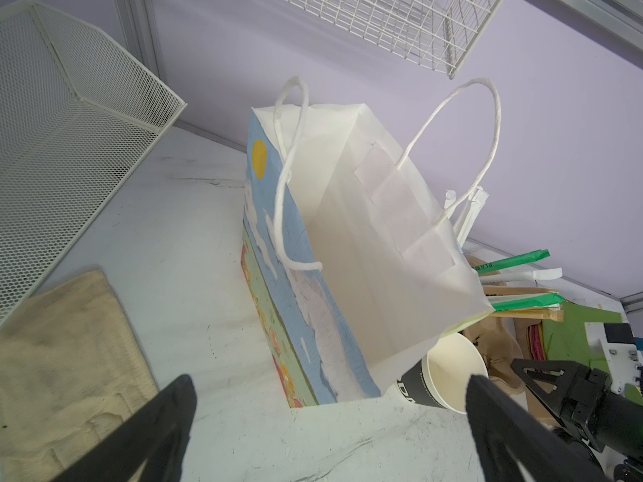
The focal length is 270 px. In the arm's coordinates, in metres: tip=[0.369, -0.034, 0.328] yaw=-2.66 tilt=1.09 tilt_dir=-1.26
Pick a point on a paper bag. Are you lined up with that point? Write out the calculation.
Paper bag: pixel (345, 211)
Going straight down, the gripper lands at: (256, 425)
Error right in the picture ~ 0.064 m
Error up in the picture ~ 0.202 m
Picture right, in the arm's axes = (cos(yaw), sin(yaw)) = (cos(-2.66), sin(-2.66)) = (-0.886, -0.463)
Picture up, in the arm's axes = (-sin(yaw), cos(yaw)) = (0.463, -0.886)
Move = error right * picture right + error up * picture up = 0.064 * (-0.886, -0.463) + 0.202 * (0.463, -0.886) = (0.037, -0.209) m
Goal = tip + move = (0.369, -0.034) + (0.037, -0.209) = (0.406, -0.243) m
Length of the move = sqrt(0.037**2 + (-0.209)**2) = 0.212 m
Lined up (within 0.02 m)? 0.212 >= 0.02, so no
